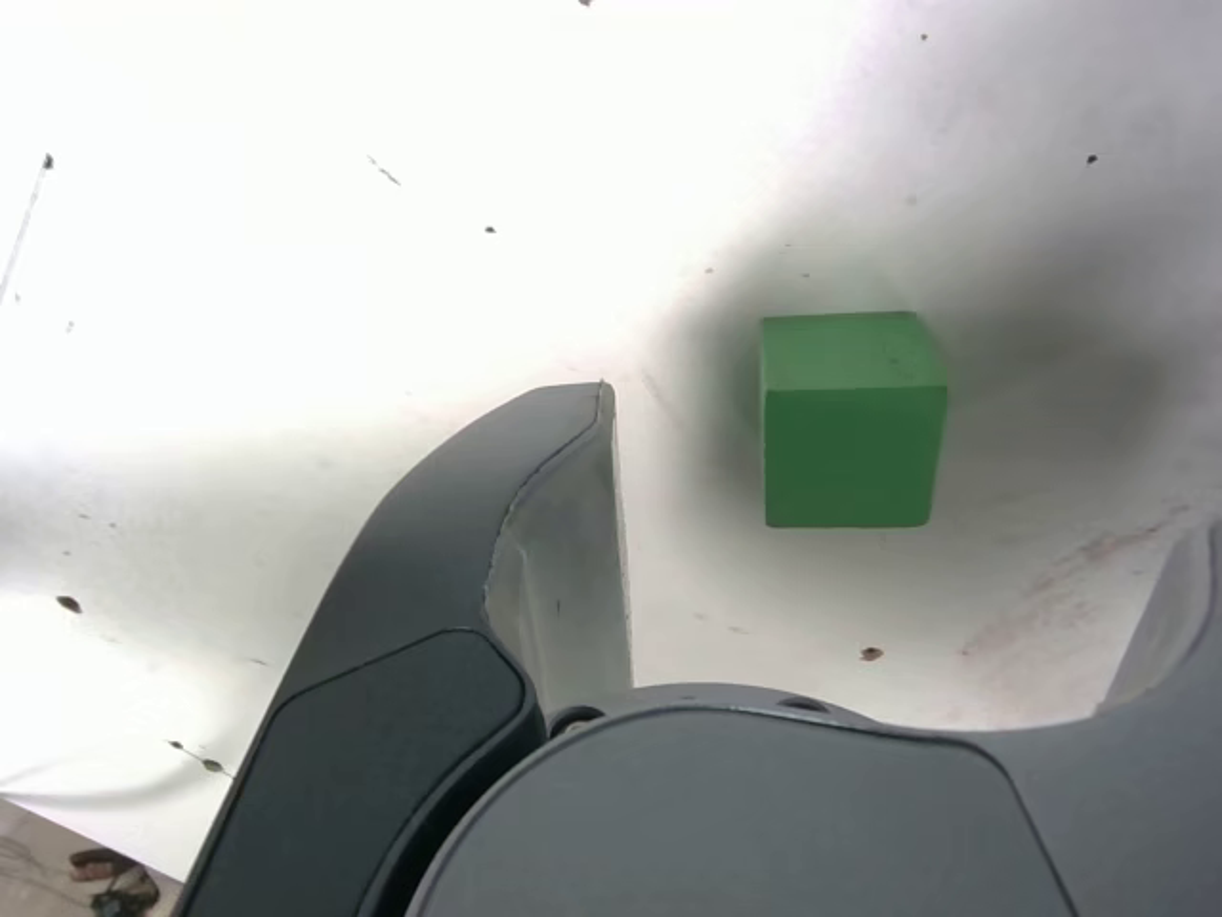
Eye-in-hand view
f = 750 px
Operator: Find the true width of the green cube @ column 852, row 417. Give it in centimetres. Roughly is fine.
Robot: 4
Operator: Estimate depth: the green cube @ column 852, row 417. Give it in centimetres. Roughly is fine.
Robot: 17
